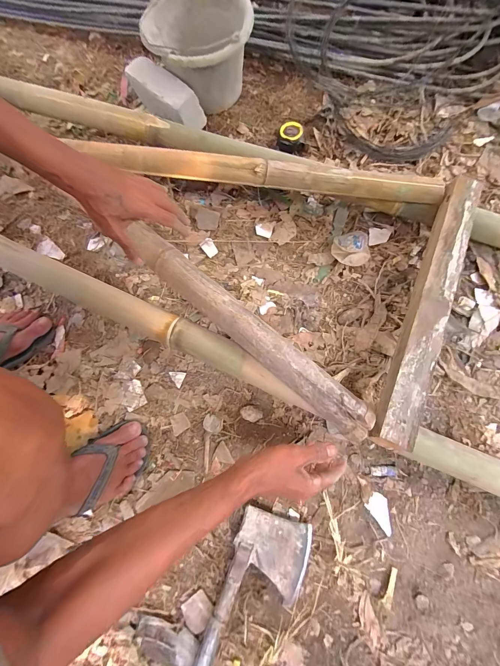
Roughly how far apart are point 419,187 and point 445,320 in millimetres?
283

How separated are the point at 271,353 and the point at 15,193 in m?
0.784

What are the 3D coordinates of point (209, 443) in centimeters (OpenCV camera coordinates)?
(-7.8, 21.3, 56.1)

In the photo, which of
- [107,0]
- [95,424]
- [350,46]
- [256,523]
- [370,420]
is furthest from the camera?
[107,0]

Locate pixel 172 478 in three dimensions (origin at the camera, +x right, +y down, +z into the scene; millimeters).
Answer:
(-144, 272, 541)

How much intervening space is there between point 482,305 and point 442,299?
0.187 meters

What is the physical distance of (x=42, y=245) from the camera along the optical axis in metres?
0.690

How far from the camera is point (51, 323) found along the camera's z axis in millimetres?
628

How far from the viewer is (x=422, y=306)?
0.499 meters

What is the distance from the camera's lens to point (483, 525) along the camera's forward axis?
0.493 m

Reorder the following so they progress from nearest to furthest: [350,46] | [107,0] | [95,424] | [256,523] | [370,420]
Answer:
[370,420] → [256,523] → [95,424] → [350,46] → [107,0]

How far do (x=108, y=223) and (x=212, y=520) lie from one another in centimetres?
41.2

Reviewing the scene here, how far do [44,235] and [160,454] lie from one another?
1.943ft

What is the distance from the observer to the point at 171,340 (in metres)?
0.518

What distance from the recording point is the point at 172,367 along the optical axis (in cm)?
59.9

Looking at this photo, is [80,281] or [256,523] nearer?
[256,523]

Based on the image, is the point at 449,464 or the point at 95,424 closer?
the point at 449,464

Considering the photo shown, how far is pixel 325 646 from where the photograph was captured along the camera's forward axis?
44.7cm

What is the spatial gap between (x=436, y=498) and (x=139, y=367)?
0.606 metres

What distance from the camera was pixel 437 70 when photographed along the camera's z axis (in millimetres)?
775

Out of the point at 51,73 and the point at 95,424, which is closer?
the point at 95,424

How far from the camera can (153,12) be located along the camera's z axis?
718mm

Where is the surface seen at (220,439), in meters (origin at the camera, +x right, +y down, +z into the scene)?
(-0.056, 0.204, 0.559)
